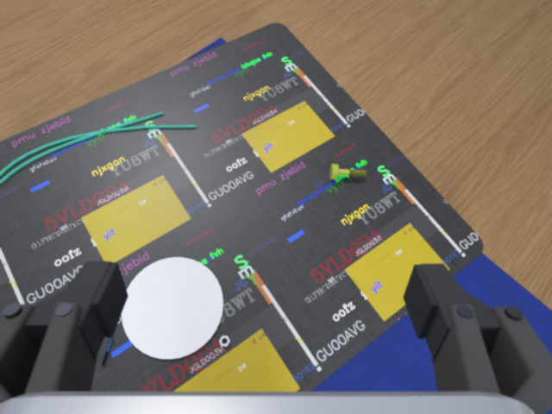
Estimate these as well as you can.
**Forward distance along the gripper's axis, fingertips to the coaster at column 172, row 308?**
Roughly 157 mm

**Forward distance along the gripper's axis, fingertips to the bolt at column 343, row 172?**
Roughly 301 mm

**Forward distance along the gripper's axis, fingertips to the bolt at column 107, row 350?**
Roughly 119 mm

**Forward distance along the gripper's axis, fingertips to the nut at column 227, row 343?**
Roughly 127 mm

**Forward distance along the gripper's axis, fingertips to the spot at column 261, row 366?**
Roughly 112 mm

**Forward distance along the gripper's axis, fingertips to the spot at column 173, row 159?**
Roughly 316 mm

